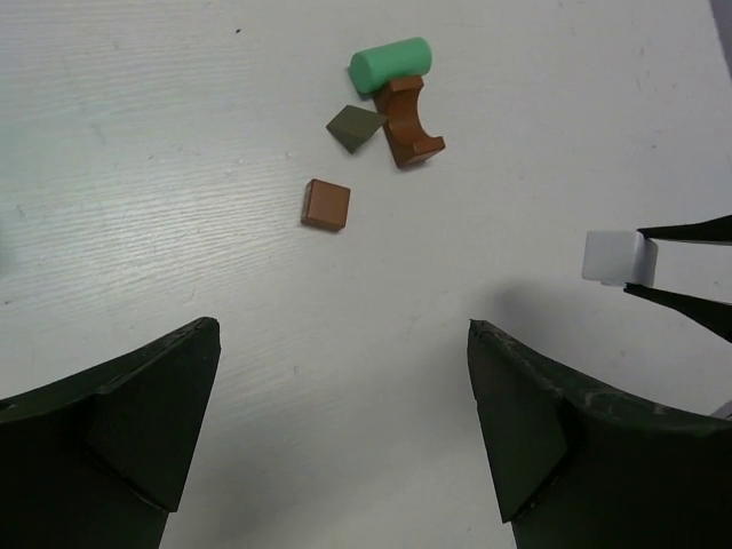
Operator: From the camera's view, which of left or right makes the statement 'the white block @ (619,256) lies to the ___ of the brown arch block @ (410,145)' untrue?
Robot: Left
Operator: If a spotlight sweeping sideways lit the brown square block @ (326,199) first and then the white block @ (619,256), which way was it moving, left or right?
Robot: Right
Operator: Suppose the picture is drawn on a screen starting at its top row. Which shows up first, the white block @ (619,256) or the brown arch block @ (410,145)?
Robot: The brown arch block
